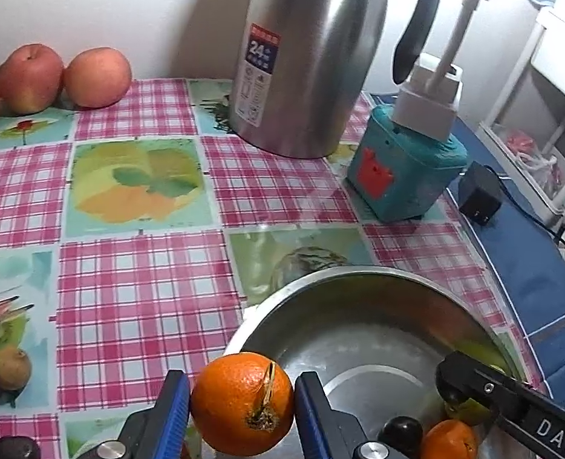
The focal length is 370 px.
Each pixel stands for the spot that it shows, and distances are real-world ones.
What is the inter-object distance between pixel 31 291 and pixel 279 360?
0.173m

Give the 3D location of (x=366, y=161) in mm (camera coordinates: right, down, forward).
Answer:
(76, -62, 329)

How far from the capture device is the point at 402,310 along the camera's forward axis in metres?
0.259

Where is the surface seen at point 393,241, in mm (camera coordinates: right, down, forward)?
(100, 9, 325)

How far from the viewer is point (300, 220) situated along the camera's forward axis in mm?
309

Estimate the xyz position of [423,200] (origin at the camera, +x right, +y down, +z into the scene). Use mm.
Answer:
(130, -29, 326)

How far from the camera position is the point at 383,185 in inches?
12.50

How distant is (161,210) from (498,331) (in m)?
0.312

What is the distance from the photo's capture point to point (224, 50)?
1.397ft

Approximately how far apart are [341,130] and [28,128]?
325mm

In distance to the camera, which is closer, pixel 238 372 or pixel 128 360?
pixel 238 372

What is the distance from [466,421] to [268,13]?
0.345 meters

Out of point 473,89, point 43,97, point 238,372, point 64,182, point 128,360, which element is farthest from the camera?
point 473,89

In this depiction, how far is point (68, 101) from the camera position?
356 millimetres

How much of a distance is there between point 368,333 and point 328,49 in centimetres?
23.2

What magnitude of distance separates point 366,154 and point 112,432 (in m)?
0.293

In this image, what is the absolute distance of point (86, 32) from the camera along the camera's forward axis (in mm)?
343

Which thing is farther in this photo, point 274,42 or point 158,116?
point 158,116

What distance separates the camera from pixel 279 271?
270mm

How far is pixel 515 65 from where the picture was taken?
542 mm

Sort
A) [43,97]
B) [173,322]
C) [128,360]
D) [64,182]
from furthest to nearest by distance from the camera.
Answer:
[43,97] → [64,182] → [173,322] → [128,360]

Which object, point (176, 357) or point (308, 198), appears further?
point (308, 198)

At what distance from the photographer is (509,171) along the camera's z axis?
1.753 feet
